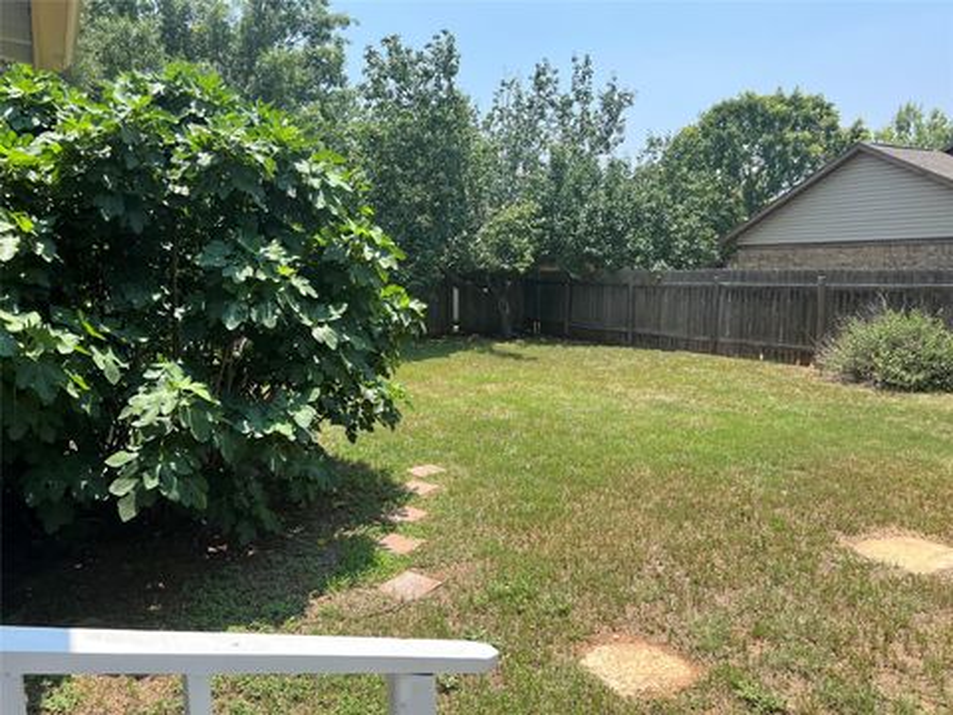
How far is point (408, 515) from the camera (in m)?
4.16
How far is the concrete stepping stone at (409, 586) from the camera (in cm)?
325.8
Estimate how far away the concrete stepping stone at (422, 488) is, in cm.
467.6
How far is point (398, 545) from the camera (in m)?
3.76
